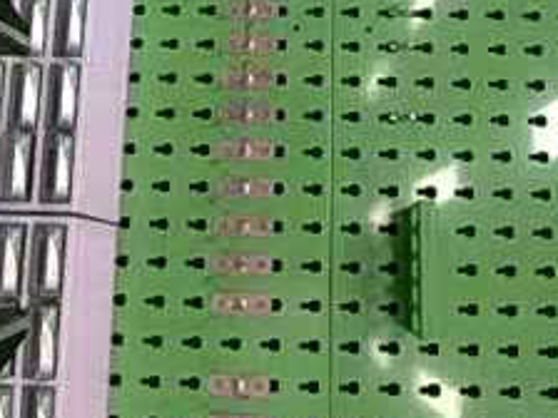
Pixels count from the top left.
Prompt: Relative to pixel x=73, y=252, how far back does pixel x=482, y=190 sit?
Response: The range offset of pixel x=482, y=190 beyond pixel x=73, y=252 is 16.2cm.

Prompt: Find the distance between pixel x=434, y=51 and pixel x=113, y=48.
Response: The segment joining pixel x=434, y=51 and pixel x=113, y=48 has a length of 42.6cm.

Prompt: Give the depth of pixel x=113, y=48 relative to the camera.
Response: Pixel x=113, y=48 lies at roughly 65.4cm from the camera.

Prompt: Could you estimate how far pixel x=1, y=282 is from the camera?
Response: The range from the camera to pixel x=1, y=282 is 53.6cm.

